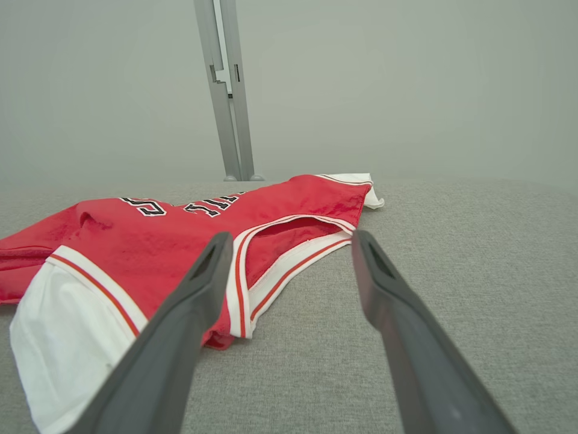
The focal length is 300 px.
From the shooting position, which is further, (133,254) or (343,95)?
(343,95)

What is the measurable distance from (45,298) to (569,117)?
95.7 centimetres

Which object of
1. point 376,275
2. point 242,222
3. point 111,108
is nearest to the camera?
point 376,275

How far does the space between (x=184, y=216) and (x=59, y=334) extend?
134mm

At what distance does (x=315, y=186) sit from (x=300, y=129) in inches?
15.36

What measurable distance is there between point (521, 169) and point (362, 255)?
833 millimetres

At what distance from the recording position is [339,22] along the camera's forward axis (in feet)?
1.90

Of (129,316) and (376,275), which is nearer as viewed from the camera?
(376,275)

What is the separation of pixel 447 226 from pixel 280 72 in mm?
481

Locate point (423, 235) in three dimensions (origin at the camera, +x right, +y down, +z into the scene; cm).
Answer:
(14.1, 2.0, 31.6)

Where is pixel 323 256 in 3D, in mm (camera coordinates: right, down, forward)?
(33, 38, 288)

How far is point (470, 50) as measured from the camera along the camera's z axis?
59.2 cm

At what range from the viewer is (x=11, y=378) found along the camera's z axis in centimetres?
19.9

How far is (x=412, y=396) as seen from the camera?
6.3 centimetres

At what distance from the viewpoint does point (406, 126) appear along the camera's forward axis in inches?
26.85

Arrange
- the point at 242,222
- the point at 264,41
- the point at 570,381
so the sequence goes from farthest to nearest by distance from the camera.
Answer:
the point at 264,41
the point at 242,222
the point at 570,381

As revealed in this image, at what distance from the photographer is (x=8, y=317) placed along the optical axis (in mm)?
240

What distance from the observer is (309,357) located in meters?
0.21

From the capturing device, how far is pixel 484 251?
0.967 ft

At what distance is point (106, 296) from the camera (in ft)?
0.72

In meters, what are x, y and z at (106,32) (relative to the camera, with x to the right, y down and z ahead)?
(-0.387, -0.392, 0.605)

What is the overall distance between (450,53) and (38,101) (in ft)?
3.10

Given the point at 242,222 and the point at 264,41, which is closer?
the point at 242,222
